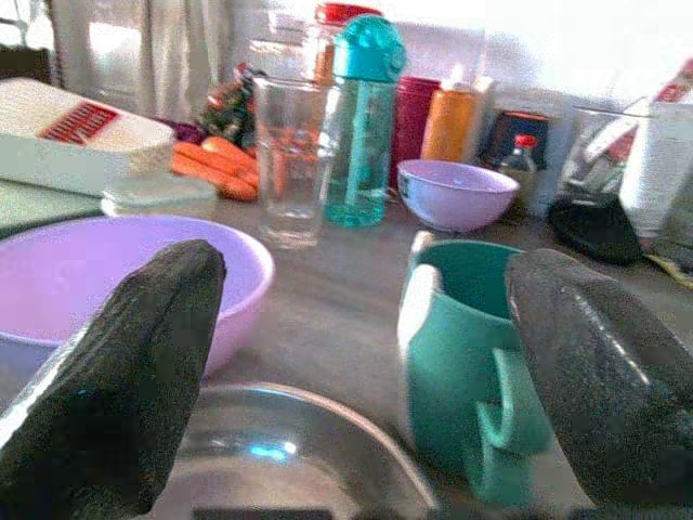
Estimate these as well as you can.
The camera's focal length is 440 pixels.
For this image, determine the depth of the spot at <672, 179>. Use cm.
47.3
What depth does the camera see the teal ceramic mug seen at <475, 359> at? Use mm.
162
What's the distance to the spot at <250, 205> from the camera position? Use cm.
51.8
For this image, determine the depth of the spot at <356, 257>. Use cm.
41.5
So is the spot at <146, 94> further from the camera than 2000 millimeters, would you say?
no
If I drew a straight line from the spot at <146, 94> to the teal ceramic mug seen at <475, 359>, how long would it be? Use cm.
107.1
